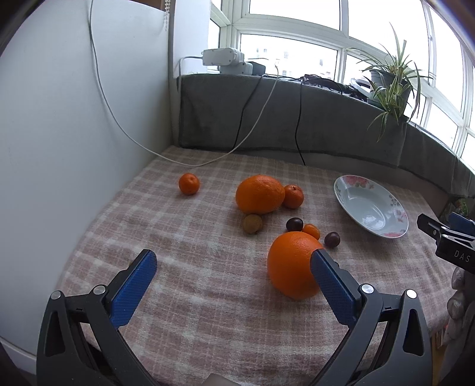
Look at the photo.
Which side edge, right or left, would the empty floral plate at pixel (350, 190) leave the frame through if it took the shortest horizontal path out?
Answer: Right
If the empty floral plate at pixel (350, 190) were dragged vertically to the bottom of the photo, would the bottom-right quarter contain it?
Answer: Yes
